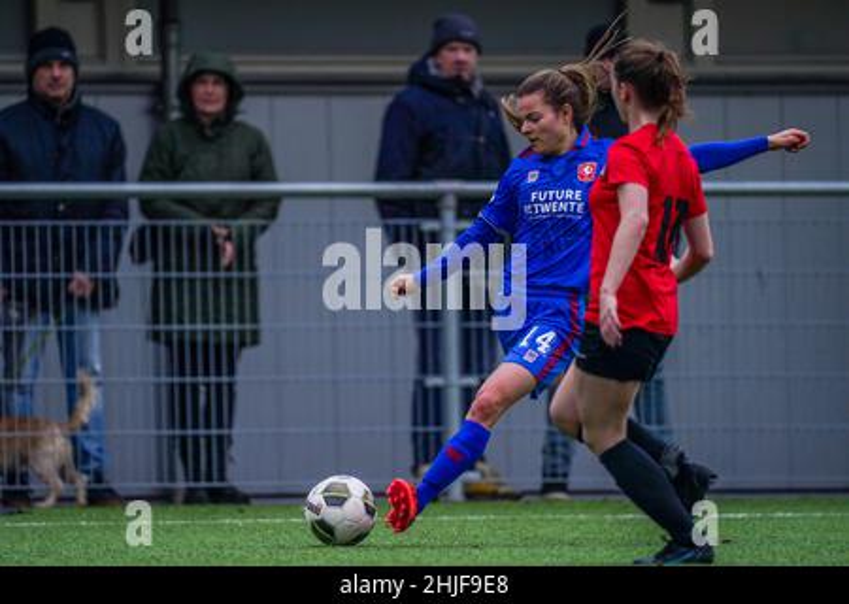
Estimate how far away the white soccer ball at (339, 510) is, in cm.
843.8
